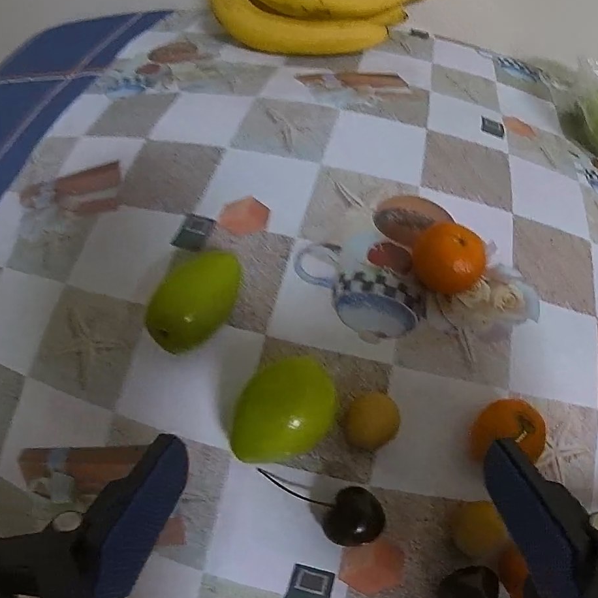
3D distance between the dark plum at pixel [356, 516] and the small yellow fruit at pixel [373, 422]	42 mm
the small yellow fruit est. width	28 mm
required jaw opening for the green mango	46 mm
